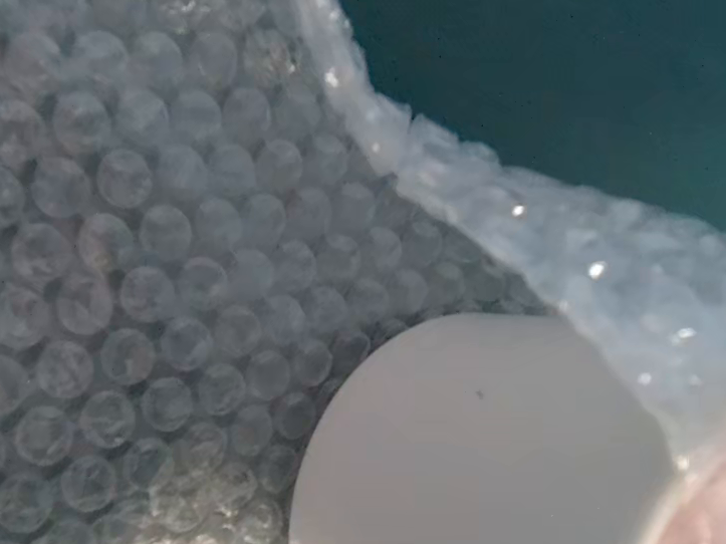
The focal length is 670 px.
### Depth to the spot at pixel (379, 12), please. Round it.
0.13 m

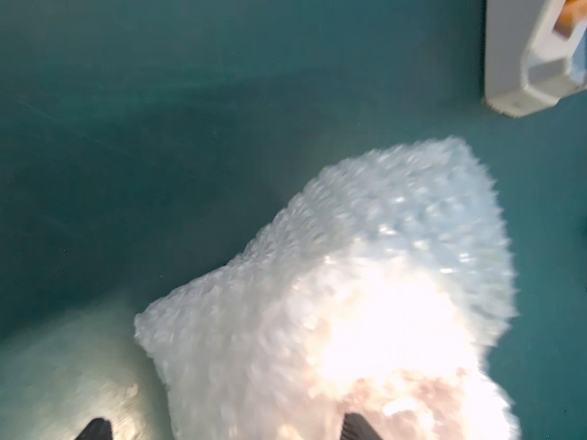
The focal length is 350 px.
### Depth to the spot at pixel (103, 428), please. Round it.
0.08 m

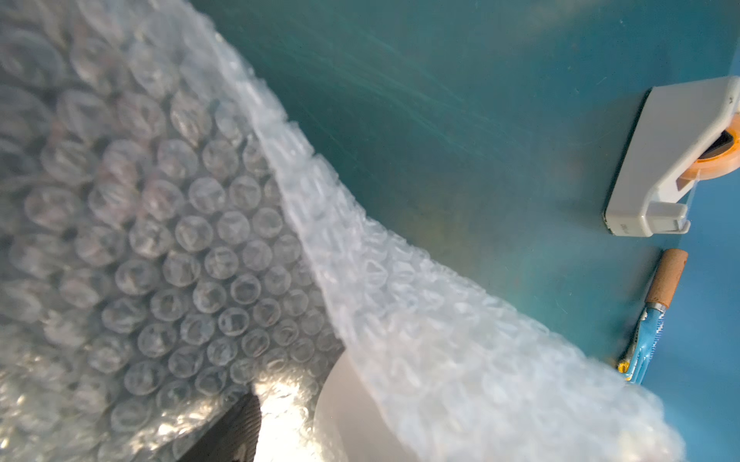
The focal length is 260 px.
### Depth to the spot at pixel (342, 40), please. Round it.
0.08 m

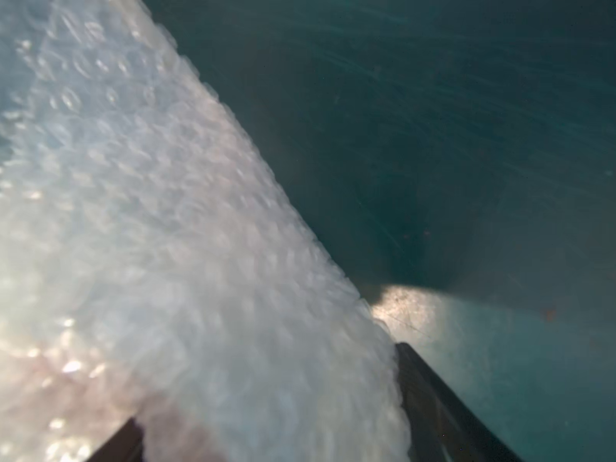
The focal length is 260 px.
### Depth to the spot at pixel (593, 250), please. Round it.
0.10 m

